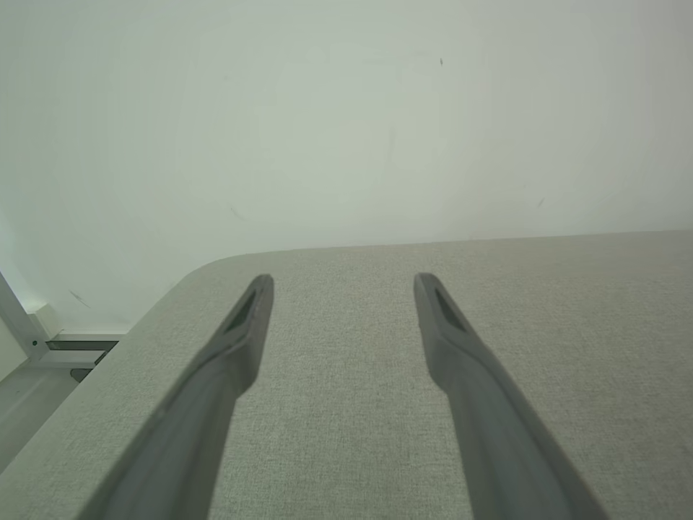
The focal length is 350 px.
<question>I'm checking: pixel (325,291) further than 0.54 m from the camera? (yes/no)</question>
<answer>No</answer>
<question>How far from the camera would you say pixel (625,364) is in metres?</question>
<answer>It's roughly 0.274 m from the lens.</answer>
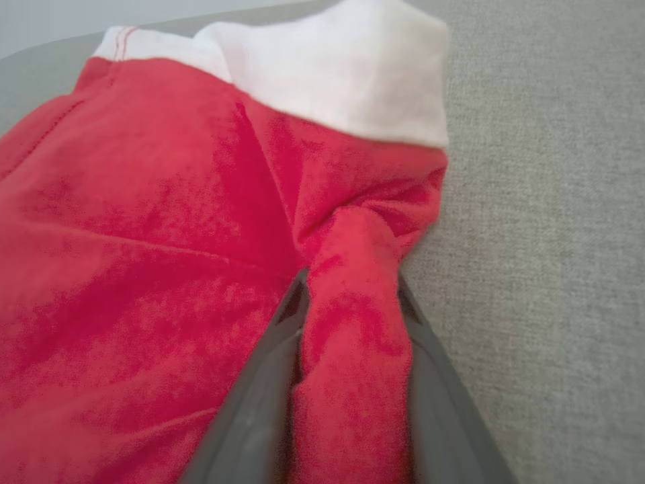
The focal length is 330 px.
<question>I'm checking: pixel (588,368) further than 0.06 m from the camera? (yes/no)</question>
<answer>Yes</answer>
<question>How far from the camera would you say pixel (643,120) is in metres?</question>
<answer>It's roughly 0.112 m from the lens.</answer>
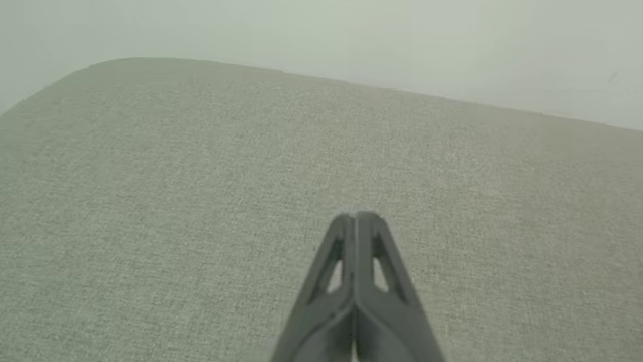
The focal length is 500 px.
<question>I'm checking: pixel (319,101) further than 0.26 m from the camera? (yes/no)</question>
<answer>Yes</answer>
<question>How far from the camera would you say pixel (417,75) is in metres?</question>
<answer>It's roughly 0.665 m from the lens.</answer>
